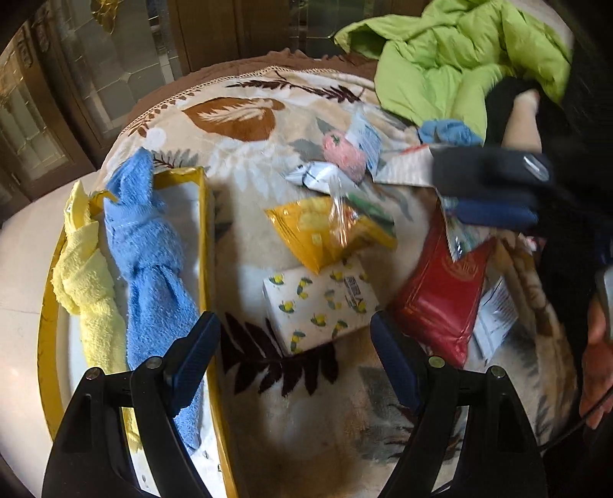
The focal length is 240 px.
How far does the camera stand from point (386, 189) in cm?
22.7

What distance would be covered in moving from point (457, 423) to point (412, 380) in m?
0.154

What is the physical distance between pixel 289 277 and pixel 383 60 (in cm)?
41.7

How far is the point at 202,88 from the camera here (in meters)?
0.320

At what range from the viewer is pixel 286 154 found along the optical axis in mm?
235

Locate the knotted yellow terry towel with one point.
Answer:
(82, 284)

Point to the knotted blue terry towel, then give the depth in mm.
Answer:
(149,267), 143 mm

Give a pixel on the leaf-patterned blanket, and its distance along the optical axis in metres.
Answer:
(245, 160), 0.236 metres

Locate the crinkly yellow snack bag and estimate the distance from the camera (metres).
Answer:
(322, 233), 0.153 metres

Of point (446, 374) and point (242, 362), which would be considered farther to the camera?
point (242, 362)

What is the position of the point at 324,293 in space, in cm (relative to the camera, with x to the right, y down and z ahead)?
(1.9, 2.8, 15.3)

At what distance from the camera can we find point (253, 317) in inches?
6.62

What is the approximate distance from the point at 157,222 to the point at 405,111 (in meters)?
0.343

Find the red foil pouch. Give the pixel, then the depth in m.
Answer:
[441,295], 0.159 m

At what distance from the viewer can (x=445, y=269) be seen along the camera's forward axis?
6.53 inches

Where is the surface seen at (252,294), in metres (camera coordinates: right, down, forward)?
(-0.033, 0.033, 0.176)

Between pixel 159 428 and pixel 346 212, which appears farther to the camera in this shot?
pixel 346 212

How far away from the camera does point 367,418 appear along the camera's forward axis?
0.128 m

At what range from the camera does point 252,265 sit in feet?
0.609

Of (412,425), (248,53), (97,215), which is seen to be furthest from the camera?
(248,53)

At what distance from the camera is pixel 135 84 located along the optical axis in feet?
2.025

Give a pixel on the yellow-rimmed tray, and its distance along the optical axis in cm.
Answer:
(207, 244), 15.7 cm

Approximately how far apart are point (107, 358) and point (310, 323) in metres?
0.158
